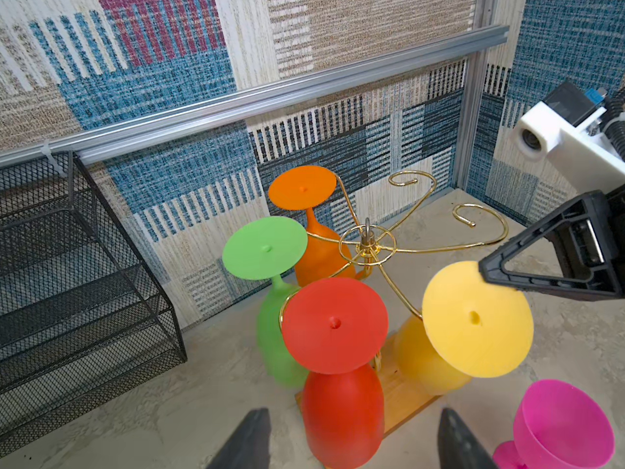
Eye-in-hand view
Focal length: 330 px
<question>What distance is point (x=40, y=310) from the camera at? Answer in a sentence.</question>
<answer>It's 55.5 centimeters away.</answer>
<question>From this vantage point, how far off is point (x=529, y=121)? Tell me briefly.</question>
<answer>Approximately 22.5 centimeters.</answer>
<question>Is the distance from the camera to point (x=603, y=248) greater than the distance to point (x=249, y=380)? (yes/no)</question>
<answer>No.</answer>
<question>Looking at this photo, what's the depth of point (x=171, y=279)? Tell me briefly.</question>
<answer>Roughly 65.6 centimeters.</answer>
<question>Find the depth of point (x=430, y=406). Tell me briefly.</question>
<answer>Depth: 50.2 centimeters.</answer>
<question>What is the depth value of point (x=322, y=342)? Tell me briefly.</question>
<answer>Roughly 22.6 centimeters from the viewpoint.</answer>
<question>How much is the distance from point (x=322, y=342) to point (x=249, y=380)? Tell me briefly.</question>
<answer>Approximately 42.1 centimeters.</answer>
<question>Between point (x=40, y=310) and point (x=603, y=248), what's the distance? Tell me briefly.</question>
<answer>Roughly 70.6 centimeters.</answer>
